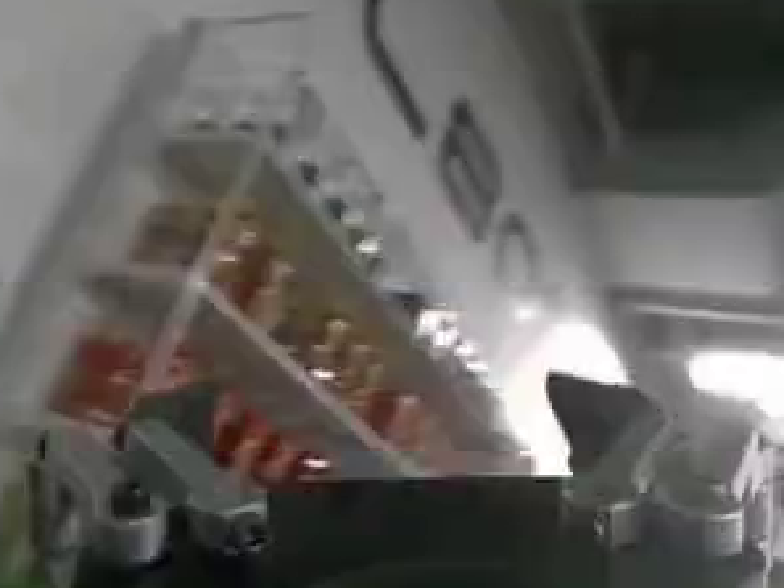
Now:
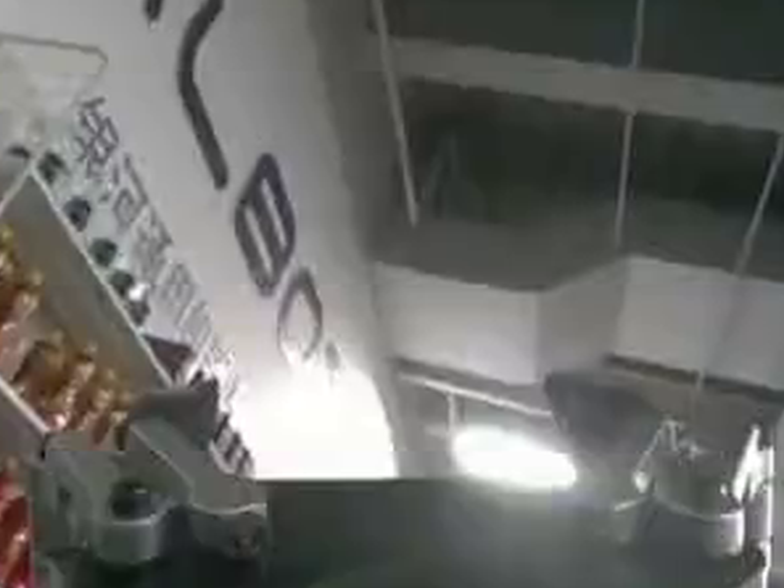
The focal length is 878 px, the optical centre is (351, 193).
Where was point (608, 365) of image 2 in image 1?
out of view
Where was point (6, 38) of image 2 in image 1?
[215, 23]
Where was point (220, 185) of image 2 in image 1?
[420, 138]
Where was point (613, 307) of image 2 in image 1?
out of view
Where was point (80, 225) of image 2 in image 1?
[315, 187]
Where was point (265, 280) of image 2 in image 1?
[476, 225]
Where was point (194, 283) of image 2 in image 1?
[411, 236]
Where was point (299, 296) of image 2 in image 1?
[511, 237]
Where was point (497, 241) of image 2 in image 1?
[710, 149]
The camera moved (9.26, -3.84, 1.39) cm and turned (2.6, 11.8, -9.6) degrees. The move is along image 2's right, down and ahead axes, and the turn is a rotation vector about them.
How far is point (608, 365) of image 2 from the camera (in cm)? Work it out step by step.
Match in image 1: out of view, so can't triangulate
Estimated depth ~ 517.7 cm
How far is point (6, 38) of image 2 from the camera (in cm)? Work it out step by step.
Match in image 1: (215, 23)
Lens distortion: small
Corrected for the turn = (215, 23) rotated by (-2.6, -11.8, 9.6) degrees = (53, 20)
Disparity in x = 53 - 6 = 47 px
Pixels from centre = 53 - 351 = -298 px
Depth = (focal length * move right - pixels from centre * move ahead) / disparity = (878 * 9.26 - (-298) * 1.39) / 47 = (8130.28 - (-414.22)) / 47 = 8544.5 / 47 = 181.8 cm
